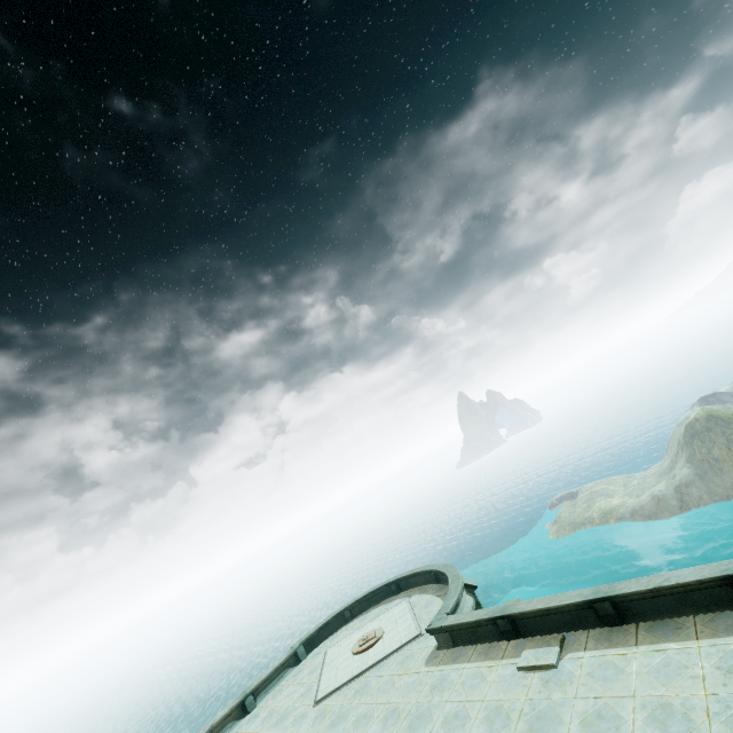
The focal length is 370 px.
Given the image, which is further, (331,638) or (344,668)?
(331,638)

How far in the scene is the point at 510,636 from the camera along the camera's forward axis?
13.4 metres

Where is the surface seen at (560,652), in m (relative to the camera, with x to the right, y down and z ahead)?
(6.05, 8.90, 11.41)

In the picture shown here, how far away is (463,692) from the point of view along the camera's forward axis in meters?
12.1

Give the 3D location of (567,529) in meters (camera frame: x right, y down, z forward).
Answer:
(25.64, 20.82, 46.75)

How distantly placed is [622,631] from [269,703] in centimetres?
1808

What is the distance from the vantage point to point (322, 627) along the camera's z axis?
2403 cm

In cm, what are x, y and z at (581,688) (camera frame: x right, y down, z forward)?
(574, 862, 980)

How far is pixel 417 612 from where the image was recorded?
20156 mm

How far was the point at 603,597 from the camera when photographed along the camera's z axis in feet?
37.4

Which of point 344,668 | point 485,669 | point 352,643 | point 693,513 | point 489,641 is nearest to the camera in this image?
point 485,669

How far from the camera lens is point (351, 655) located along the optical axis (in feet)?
63.0

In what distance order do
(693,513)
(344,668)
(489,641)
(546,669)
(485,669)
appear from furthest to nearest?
1. (693,513)
2. (344,668)
3. (489,641)
4. (485,669)
5. (546,669)

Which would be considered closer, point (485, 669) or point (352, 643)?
point (485, 669)

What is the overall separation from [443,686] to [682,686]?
7.53 metres

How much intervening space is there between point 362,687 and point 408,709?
388 cm

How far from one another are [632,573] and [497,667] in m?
34.6

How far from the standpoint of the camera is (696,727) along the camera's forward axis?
744 centimetres

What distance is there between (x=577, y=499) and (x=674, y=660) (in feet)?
160

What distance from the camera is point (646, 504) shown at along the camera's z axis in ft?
130

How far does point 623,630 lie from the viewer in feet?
35.9

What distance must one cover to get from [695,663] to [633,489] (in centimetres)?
4639

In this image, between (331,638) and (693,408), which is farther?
(693,408)
